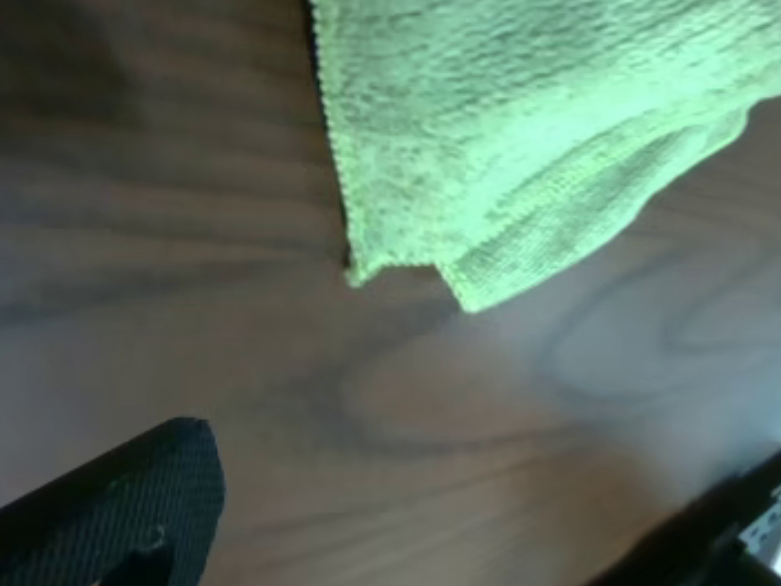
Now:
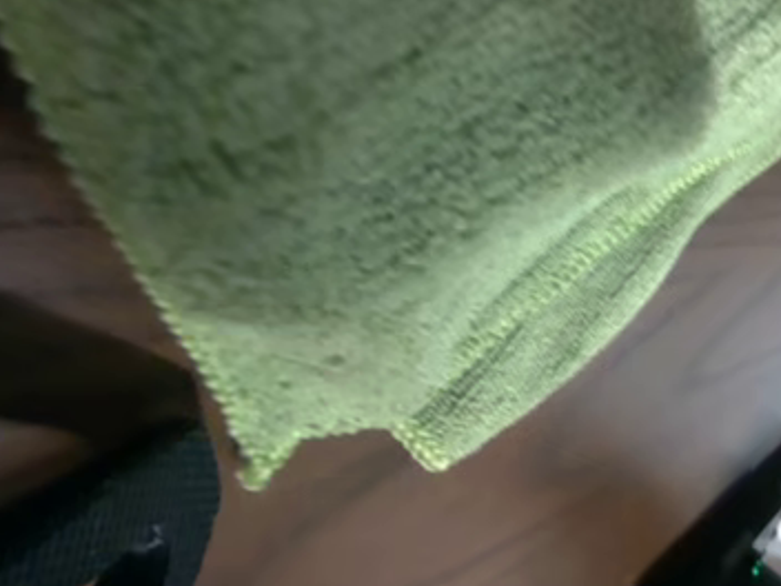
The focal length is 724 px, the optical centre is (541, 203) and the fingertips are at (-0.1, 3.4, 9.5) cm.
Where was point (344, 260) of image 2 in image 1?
[434, 96]
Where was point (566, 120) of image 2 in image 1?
[561, 44]
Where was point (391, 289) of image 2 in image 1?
[457, 123]
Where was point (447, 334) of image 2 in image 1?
[483, 189]
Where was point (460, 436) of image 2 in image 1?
[487, 285]
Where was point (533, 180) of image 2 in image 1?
[540, 76]
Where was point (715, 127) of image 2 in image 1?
[662, 74]
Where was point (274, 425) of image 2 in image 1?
[371, 241]
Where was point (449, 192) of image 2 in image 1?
[491, 72]
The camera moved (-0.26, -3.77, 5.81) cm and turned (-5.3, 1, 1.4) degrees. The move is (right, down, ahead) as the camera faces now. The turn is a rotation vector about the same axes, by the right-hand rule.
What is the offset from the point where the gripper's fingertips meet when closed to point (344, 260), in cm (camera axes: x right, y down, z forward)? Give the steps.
Match in image 1: (434, 96)
Lens distortion: small
Corrected for the turn = (434, 96) rotated by (5.3, -1, -1.4) degrees = (416, 29)
Shift in y = 29 - 260 = -231 px
Pixels from centre = 29 - 203 = -174 px
Depth = (focal length × move down - pixels from centre × move ahead) / shift = (724 × (-3.77) - (-174) × 5.81) / (-231) = (-2729.48 - (-1010.94)) / (-231) = -1718.54 / (-231) = 7.4 cm
Right of the camera = (x - centre x) × depth / focal length = (344 - 541) × 7.4 / 724 = -2.0 cm
Down from the camera = (y - centre y) × depth / focal length = (260 - 203) × 7.4 / 724 = 0.6 cm
Offset = (right, down, depth) - fingertips = (-2.0, 0.6, 7.4) - (-0.1, 3.4, 9.5) = (-1.9, -2.8, -2.1) cm
Between the fingers? no
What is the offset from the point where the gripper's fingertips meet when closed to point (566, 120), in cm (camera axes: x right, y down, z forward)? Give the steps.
Match in image 1: (561, 44)
Lens distortion: small
Corrected for the turn = (561, 44) rotated by (5.3, -1, -1.4) degrees = (544, -28)
Shift in y = -28 - 120 = -148 px
Pixels from centre = -28 - 203 = -231 px
Depth = (focal length × move down - pixels from centre × move ahead) / shift = (724 × (-3.77) - (-231) × 5.81) / (-148) = (-2729.48 - (-1342.11)) / (-148) = -1387.37 / (-148) = 9.4 cm
Right of the camera = (x - centre x) × depth / focal length = (566 - 541) × 9.4 / 724 = 0.3 cm
Down from the camera = (y - centre y) × depth / focal length = (120 - 203) × 9.4 / 724 = -1.1 cm
Offset = (right, down, depth) - fingertips = (0.3, -1.1, 9.4) - (-0.1, 3.4, 9.5) = (0.4, -4.5, -0.1) cm
Between the fingers? no
